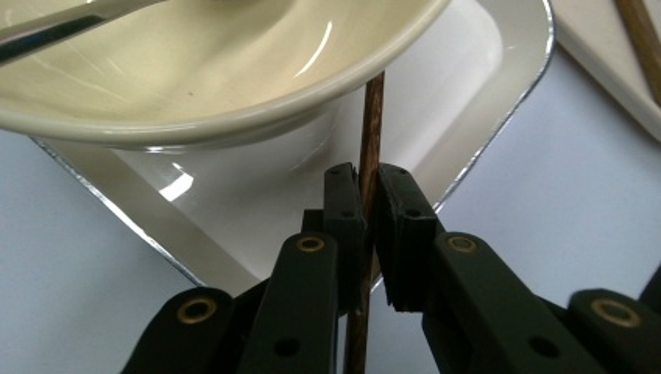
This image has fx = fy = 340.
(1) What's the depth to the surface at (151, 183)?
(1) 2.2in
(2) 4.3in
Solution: (2)
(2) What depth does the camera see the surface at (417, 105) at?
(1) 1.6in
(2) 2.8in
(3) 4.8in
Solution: (3)
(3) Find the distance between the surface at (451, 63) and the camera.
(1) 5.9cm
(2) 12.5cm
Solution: (2)
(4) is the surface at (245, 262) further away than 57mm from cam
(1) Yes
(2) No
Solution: (1)
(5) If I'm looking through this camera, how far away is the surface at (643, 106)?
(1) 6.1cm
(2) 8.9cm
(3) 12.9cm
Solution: (3)
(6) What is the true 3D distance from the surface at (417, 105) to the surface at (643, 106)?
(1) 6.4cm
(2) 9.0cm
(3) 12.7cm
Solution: (2)
